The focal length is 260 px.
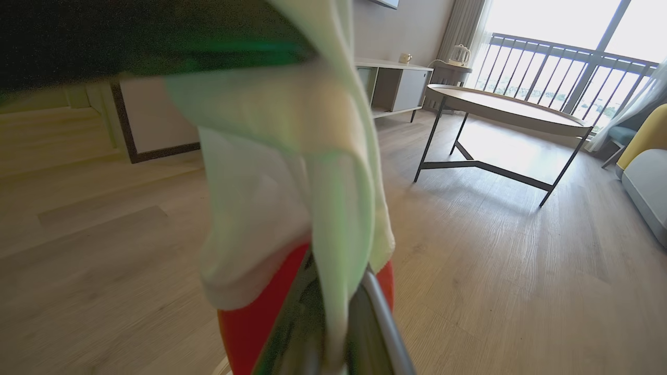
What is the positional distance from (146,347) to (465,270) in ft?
3.02

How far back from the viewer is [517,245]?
41.03 inches

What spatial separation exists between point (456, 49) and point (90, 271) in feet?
10.86

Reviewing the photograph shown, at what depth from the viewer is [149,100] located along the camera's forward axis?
3.867 feet

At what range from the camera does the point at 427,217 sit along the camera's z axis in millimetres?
1125

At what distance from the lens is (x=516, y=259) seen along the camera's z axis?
964 mm

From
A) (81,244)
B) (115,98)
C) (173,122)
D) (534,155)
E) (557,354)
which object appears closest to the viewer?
(557,354)

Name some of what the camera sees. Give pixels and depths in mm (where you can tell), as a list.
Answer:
- cloth (292, 182)
- low cabinet (396, 86): 1984 mm

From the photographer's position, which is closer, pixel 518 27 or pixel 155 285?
pixel 155 285

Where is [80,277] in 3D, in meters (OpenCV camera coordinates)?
(-0.675, 0.243, 0.665)

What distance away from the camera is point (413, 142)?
203.2 centimetres

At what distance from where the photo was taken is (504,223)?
1.17 metres

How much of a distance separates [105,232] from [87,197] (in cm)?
26.7

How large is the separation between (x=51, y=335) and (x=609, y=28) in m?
4.27

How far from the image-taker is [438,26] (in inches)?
109.22

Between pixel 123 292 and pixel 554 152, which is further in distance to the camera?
pixel 554 152

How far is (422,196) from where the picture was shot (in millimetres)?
1290

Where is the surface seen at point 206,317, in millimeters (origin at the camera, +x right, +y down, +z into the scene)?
(-304, 314, 617)
